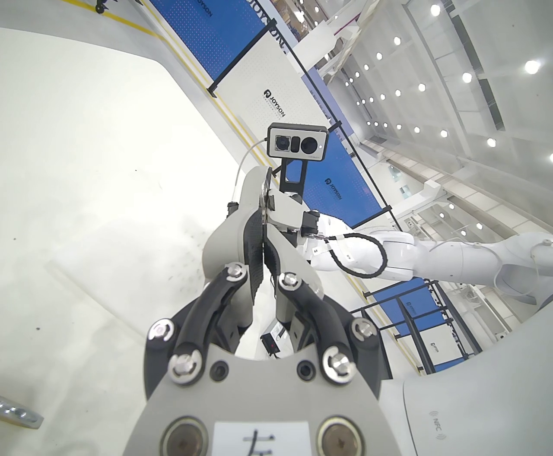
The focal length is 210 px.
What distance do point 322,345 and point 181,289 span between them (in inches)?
10.15

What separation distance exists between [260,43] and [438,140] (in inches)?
228.05

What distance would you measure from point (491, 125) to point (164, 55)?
247.94 inches

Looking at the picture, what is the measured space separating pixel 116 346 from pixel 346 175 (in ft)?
10.133

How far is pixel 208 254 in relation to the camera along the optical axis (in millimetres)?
100

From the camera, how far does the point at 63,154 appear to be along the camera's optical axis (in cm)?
23.0

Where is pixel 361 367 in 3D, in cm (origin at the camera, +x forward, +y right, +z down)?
(6.2, 2.9, 4.3)

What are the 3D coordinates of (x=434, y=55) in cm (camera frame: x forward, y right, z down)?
(441.1, 388.4, -405.0)

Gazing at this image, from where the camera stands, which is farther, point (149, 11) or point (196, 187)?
point (149, 11)

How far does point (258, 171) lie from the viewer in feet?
0.495

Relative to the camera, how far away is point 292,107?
8.522 ft

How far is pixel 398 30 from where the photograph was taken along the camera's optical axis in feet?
15.748

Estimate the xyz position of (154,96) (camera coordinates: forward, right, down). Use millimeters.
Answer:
(440, -252, -290)

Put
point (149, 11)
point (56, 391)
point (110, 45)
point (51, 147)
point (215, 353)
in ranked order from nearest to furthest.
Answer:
point (215, 353), point (56, 391), point (51, 147), point (110, 45), point (149, 11)

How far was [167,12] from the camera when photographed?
7.518 ft

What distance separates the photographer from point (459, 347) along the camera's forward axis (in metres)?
3.921

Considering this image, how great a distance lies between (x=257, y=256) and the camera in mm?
123

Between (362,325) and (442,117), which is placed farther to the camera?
(442,117)

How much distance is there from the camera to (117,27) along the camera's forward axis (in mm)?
1673

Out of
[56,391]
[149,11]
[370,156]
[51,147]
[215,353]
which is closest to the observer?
[215,353]

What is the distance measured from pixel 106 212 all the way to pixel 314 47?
6.695m

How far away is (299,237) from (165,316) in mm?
185

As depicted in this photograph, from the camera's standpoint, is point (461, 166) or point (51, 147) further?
point (461, 166)
